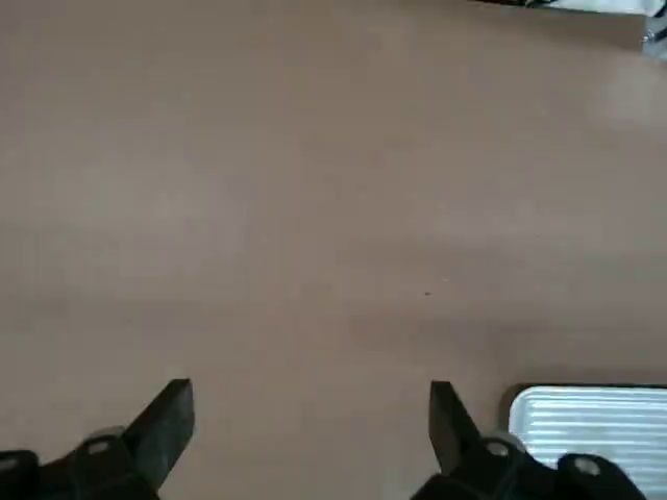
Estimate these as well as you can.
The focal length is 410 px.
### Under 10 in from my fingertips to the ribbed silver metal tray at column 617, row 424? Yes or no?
No.

